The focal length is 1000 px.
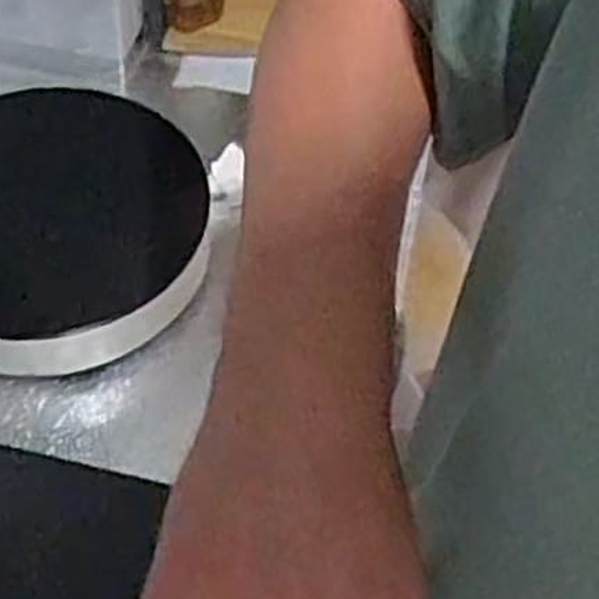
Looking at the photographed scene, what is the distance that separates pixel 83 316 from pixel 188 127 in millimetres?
245

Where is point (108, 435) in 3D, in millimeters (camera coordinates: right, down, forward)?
(-138, 97, 722)

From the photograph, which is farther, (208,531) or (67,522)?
(67,522)

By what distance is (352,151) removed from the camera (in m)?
0.379

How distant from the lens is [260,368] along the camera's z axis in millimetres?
317

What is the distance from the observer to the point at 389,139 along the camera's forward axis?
38.5 centimetres

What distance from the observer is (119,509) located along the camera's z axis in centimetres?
59.1

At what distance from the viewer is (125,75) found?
935 millimetres

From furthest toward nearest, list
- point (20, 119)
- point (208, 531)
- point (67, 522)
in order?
point (20, 119) > point (67, 522) > point (208, 531)

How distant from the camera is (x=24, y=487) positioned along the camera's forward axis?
1.923 feet

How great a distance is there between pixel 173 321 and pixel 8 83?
345 millimetres

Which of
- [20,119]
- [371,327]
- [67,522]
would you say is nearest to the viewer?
[371,327]

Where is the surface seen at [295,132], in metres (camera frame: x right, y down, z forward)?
(-0.002, -0.064, 0.380)

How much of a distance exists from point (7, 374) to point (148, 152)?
216 mm

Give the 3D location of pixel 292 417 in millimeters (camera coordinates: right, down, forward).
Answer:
(-2, 35, 306)

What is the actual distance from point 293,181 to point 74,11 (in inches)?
23.82

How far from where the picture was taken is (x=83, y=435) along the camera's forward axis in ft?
2.358

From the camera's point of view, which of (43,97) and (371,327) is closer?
(371,327)

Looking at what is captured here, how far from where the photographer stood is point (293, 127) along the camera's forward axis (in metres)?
0.382

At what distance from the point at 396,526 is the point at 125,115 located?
23.03 inches

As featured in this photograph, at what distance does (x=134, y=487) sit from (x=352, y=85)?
1.017ft

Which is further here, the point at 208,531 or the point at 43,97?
the point at 43,97

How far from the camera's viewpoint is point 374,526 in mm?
296
